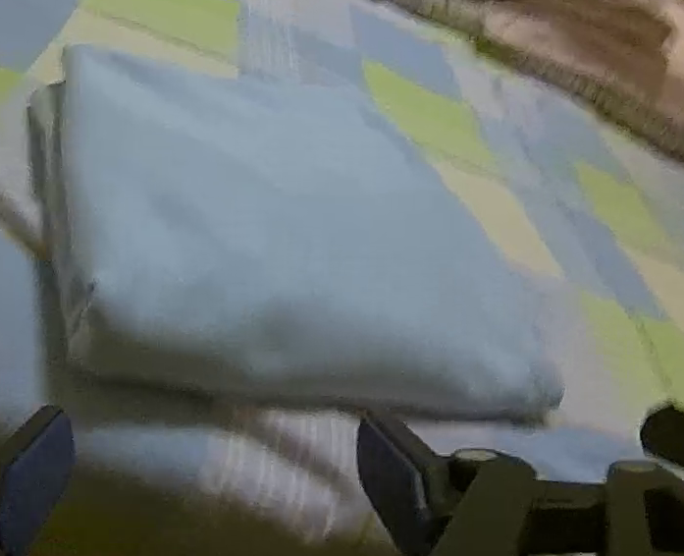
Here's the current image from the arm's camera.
distance from camera to the spot at (x=130, y=348)?
Options: 10.2 in | 18.4 in
=> 10.2 in
Is the spot at (x=150, y=349) farther from the camera than the spot at (x=174, y=48), or is it the other way around?
Options: the spot at (x=174, y=48) | the spot at (x=150, y=349)
=> the spot at (x=174, y=48)
Which is closer to the camera if you compare the spot at (x=166, y=54) and the spot at (x=521, y=362)?
Options: the spot at (x=521, y=362) | the spot at (x=166, y=54)
=> the spot at (x=521, y=362)
From where this photo was taken, how far away is the spot at (x=211, y=318)?
Options: 10.9 in | 7.2 in
=> 10.9 in
Distance of the spot at (x=94, y=85) from the lens?
Options: 27.6 in | 13.8 in | 6.9 in
=> 13.8 in
